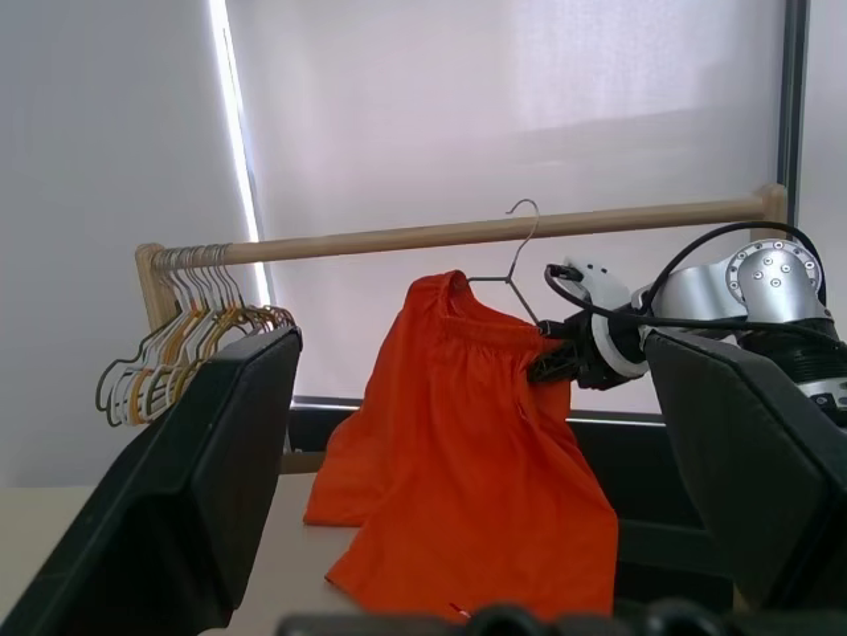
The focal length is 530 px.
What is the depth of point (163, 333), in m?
0.775
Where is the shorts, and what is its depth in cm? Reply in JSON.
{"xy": [463, 451], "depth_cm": 60.4}
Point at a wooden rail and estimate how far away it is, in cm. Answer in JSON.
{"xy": [477, 233], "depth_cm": 65.8}
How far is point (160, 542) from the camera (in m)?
0.062
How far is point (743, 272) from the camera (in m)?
0.352
